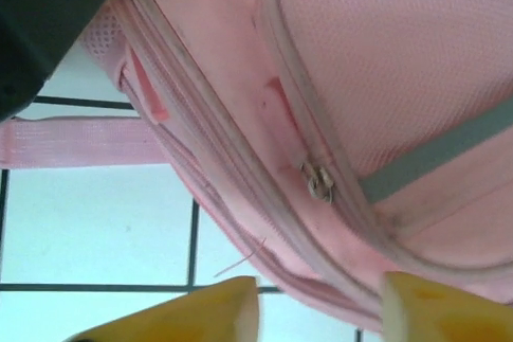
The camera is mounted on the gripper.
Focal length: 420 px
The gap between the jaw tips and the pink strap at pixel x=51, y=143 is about 19 cm.
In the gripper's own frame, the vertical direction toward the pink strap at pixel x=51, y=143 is down.
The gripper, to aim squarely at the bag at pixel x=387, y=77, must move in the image up.
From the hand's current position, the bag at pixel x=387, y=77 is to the right.
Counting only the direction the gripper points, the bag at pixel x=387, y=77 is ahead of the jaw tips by 7 cm.
